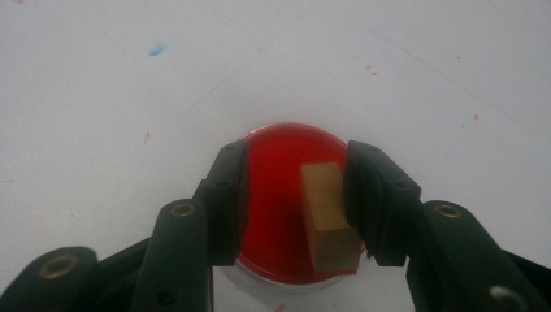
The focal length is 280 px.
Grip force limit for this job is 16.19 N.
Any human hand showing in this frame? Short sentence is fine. No, there's no human hand in the frame.
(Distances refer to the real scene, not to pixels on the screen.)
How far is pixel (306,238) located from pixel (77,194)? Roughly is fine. 111 millimetres
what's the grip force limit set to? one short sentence The grip force limit is 16.19 N.
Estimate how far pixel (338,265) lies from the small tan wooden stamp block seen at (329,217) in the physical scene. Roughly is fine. 28 millimetres
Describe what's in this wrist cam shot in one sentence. A dark two-jaw gripper is positioned over a tan block and a round red disc or dish on a white, lightly marked surface.
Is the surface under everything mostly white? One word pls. Yes
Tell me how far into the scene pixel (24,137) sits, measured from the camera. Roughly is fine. 144 millimetres
